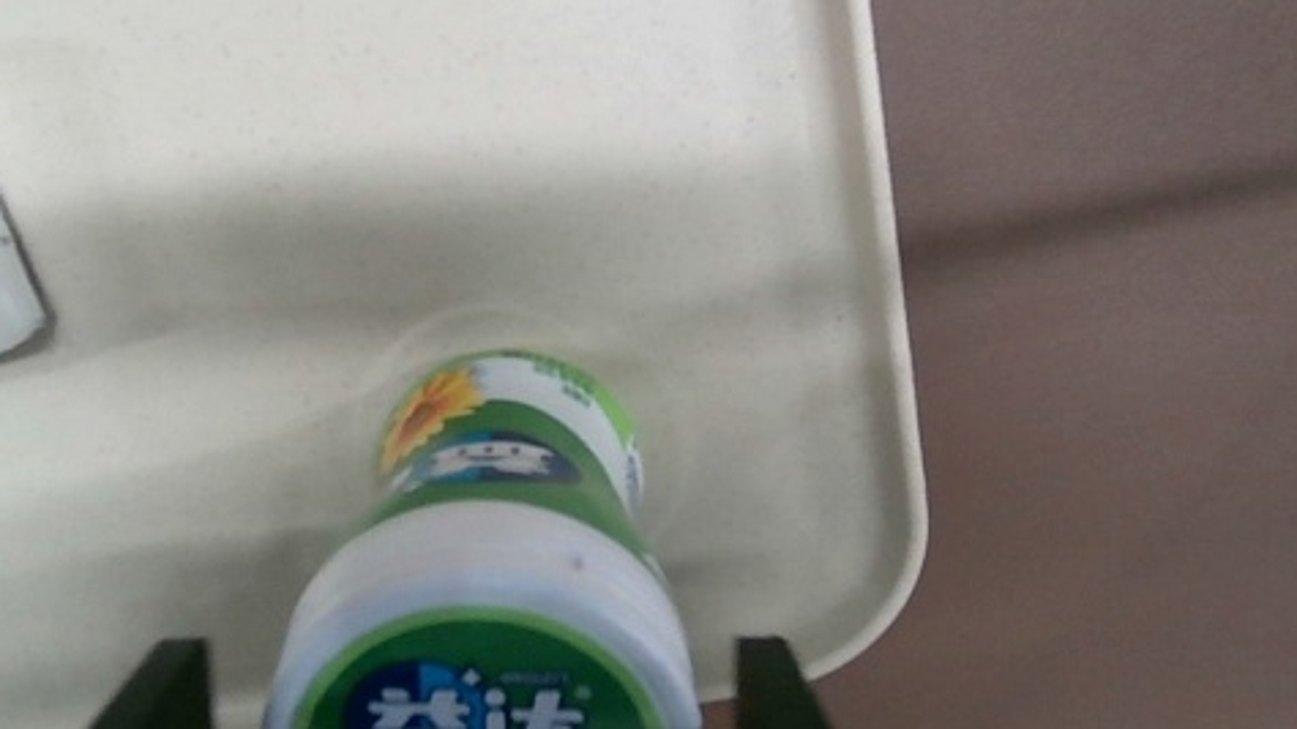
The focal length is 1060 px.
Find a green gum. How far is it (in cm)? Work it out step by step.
Pixel: (481, 697)
Edges: (285, 644), (686, 644)
Size in the image = 686 - 285 = 401 px
Actual size ≈ 4.7 cm
Depth = focal length * actual size / size in the image = 1060 * 4.7 / 401 = 12.4 cm
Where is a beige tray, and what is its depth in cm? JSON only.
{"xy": [481, 55], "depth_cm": 18.3}
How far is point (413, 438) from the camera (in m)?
0.175
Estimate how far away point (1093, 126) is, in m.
0.189
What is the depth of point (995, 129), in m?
0.189
